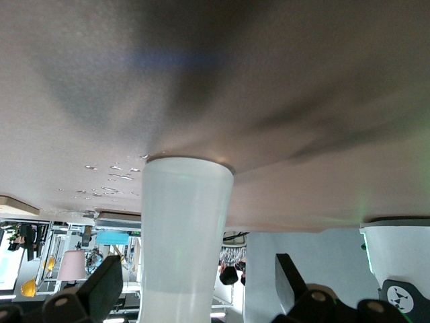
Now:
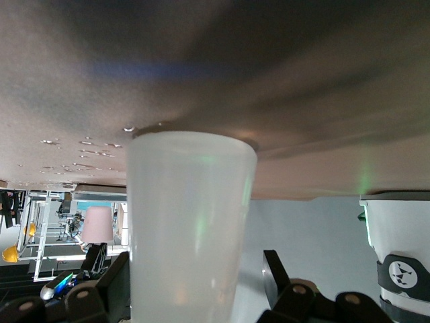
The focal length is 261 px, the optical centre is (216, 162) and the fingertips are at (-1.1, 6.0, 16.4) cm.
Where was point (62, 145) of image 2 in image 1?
[97, 170]
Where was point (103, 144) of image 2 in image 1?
[126, 168]
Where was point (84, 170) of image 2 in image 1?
[109, 194]
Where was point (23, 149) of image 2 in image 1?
[69, 174]
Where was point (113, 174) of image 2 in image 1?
[132, 199]
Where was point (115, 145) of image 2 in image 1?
[135, 169]
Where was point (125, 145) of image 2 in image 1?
[142, 169]
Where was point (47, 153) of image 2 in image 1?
[84, 177]
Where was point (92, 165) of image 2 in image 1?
[116, 188]
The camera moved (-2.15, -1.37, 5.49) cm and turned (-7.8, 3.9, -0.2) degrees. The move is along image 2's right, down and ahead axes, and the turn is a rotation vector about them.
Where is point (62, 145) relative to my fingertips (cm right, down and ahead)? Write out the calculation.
In image 1: (97, 170)
Lens distortion: small, but the parallax is too slight for a reliable depth
Depth by eye ≈ 16.7 cm
Right of the camera = (x − centre x) × depth ÷ focal length = (62 − 216) × 16.7 ÷ 261 = -9.9 cm
Down from the camera = (y − centre y) × depth ÷ focal length = (145 − 162) × 16.7 ÷ 261 = -1.1 cm
From the fingertips = (right, down, depth) − fingertips = (-9.9, -1.1, 16.7) − (-1.1, 6.0, 16.4) = (-8.8, -7.1, 0.3) cm
Between the fingers? no
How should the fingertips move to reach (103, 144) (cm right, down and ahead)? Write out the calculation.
In image 1: (126, 168)
Lens distortion: small
Corrected for the turn = (126, 168) rotated by (7.8, -3.9, 0.2) degrees = (105, 132)
Disparity in y = 132 − 144 = -12 px
Pixels from centre = 132 − 162 = -30 px
Depth = (focal length × move down − pixels from centre × move ahead) ÷ disparity = (261 × (-1.37) − (-30) × 5.49) ÷ (-12) = (-357.57 − (-164.7)) ÷ (-12) = -192.87 ÷ (-12) = 16.1 cm
Right of the camera = (x − centre x) × depth ÷ focal length = (103 − 216) × 16.1 ÷ 261 = -7.0 cm
Down from the camera = (y − centre y) × depth ÷ focal length = (144 − 162) × 16.1 ÷ 261 = -1.1 cm
From the fingertips = (right, down, depth) − fingertips = (-7.0, -1.1, 16.1) − (-1.1, 6.0, 16.4) = (-5.9, -7.1, -0.3) cm
Between the fingers? no
